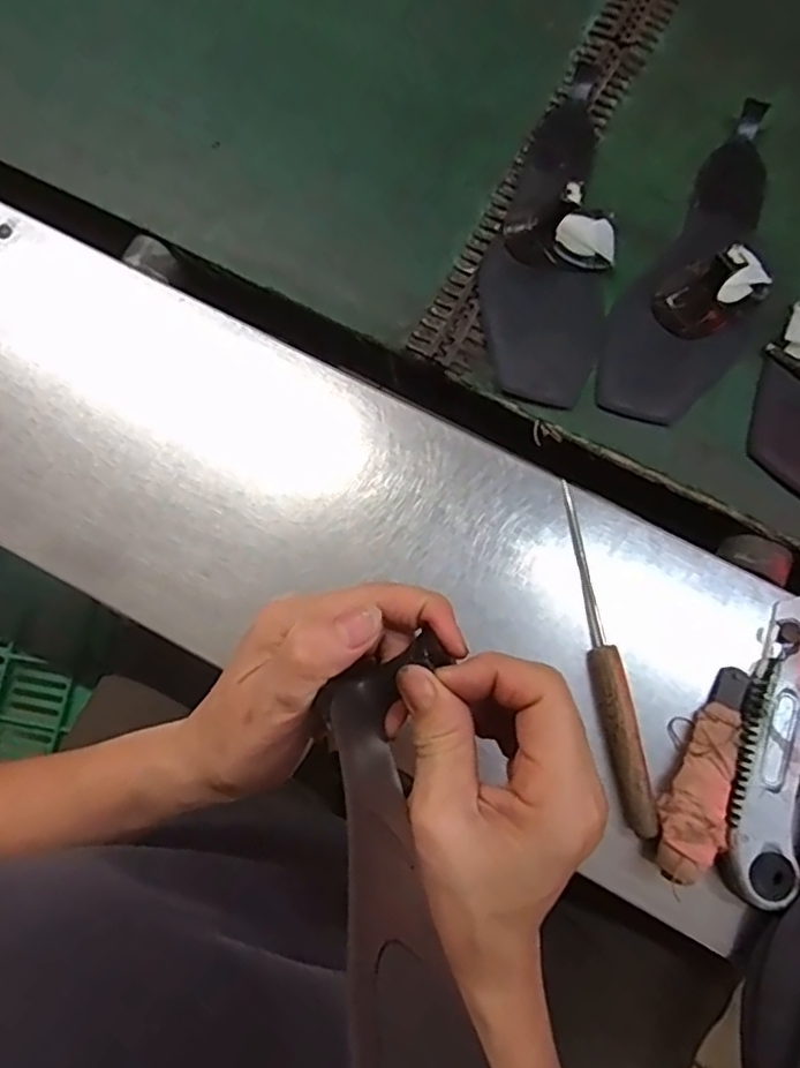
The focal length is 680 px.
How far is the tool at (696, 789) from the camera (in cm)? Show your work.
Opposite edges: (721, 669), (690, 885)
Physical size across the view ~ 11.7 cm
Size in pixels = sqrt((721 - 690)**2 + (885 - 669)**2) = 218 px
Distance = focal length * physical size / size in pixels = 680 * 11.7 / 218 = 36.5 cm
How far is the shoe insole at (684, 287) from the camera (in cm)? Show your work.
Opposite edges: (769, 106), (596, 383)
Physical size across the view ~ 21.4 cm
Size in pixels = sqrt((769 - 596)**2 + (383 - 106)**2) = 327 px
Distance = focal length * physical size / size in pixels = 680 * 21.4 / 327 = 44.5 cm
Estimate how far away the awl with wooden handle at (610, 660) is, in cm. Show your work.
Opposite edges: (561, 483), (650, 841)
Physical size across the view ~ 20.8 cm
Size in pixels = sqrt((650 - 561)**2 + (841 - 483)**2) = 369 px
Distance = focal length * physical size / size in pixels = 680 * 20.8 / 369 = 38.3 cm
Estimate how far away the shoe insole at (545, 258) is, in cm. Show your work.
Opposite edges: (584, 64), (525, 401)
Physical size across the view ~ 22.9 cm
Size in pixels = sqrt((584 - 525)**2 + (401 - 64)**2) = 342 px
Distance = focal length * physical size / size in pixels = 680 * 22.9 / 342 = 45.5 cm
